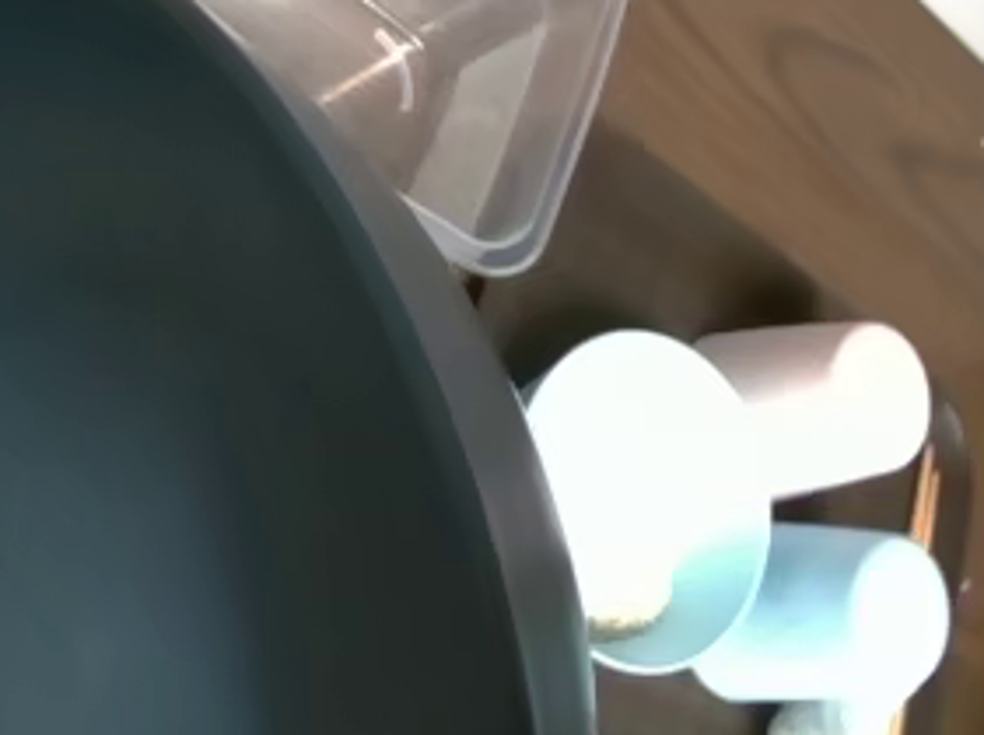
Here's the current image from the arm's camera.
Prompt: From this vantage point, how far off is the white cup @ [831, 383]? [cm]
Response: 41.9 centimetres.

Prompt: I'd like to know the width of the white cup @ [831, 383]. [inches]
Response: Around 2.7 inches, I'd say.

